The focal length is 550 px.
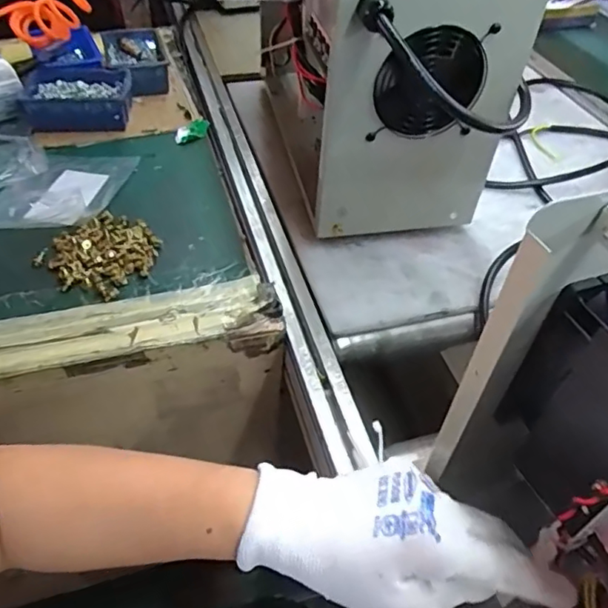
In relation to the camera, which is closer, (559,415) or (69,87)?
(559,415)

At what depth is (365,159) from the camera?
0.590 m

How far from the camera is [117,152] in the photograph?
2.523 feet

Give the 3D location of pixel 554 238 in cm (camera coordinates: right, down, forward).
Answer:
(10.5, -2.8, 23.1)

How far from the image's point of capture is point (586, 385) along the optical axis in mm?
308

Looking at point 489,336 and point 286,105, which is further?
point 286,105

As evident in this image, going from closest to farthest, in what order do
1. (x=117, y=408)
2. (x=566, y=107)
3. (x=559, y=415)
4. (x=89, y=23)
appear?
(x=559, y=415) < (x=117, y=408) < (x=89, y=23) < (x=566, y=107)

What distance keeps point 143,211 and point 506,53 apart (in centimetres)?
44.0

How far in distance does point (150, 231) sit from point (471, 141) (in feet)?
1.237

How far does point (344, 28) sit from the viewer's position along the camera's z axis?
0.485 meters

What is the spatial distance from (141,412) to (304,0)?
58.6 cm

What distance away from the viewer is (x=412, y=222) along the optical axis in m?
0.675

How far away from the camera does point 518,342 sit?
0.955ft

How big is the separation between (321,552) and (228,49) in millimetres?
1246

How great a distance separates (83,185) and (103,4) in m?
0.347

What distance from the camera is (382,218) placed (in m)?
0.663

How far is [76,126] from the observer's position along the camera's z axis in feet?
2.634

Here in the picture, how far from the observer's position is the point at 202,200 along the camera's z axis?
69.4 cm

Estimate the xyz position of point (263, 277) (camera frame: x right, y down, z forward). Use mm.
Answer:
(-45, -30, 609)

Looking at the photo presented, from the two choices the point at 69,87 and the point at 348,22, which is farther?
the point at 69,87

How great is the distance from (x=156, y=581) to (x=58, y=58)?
2.776 ft

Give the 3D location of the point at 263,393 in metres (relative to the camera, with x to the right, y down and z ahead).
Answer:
(-0.047, 0.103, 0.636)

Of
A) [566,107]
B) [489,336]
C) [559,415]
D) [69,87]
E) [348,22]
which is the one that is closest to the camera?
[489,336]
